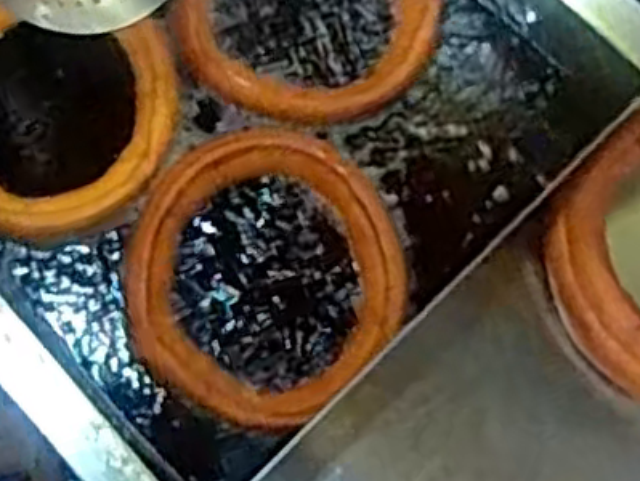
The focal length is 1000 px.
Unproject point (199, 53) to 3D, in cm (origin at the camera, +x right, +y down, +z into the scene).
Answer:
(-10.5, -16.4, 86.8)

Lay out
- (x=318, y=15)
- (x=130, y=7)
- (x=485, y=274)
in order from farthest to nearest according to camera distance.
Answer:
(x=318, y=15) → (x=485, y=274) → (x=130, y=7)

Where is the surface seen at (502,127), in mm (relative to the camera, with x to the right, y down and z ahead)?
(160, -101, 907)

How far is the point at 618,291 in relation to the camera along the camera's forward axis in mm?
709

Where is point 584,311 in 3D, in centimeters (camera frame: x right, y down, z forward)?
(18.1, 4.8, 73.1)

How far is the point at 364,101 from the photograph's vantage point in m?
0.88

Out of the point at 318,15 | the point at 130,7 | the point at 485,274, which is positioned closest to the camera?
the point at 130,7

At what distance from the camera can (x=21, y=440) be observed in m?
1.52

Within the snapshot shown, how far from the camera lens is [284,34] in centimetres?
90.6

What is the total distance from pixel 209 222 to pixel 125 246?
7.4cm

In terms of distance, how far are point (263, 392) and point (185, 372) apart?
0.213 ft

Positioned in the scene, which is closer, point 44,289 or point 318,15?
point 44,289

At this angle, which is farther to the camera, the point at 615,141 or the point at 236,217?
the point at 236,217

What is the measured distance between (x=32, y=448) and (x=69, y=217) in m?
0.80

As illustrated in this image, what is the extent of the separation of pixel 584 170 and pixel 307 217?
0.24 meters

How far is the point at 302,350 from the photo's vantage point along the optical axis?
2.737 feet

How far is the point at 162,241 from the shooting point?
0.84 meters

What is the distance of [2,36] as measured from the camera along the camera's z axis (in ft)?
2.81

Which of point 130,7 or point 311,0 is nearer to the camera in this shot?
point 130,7

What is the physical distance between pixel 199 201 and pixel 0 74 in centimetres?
21.3

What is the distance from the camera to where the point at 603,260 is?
707 mm

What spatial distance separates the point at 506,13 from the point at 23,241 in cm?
47.8

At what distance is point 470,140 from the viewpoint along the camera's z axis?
900mm
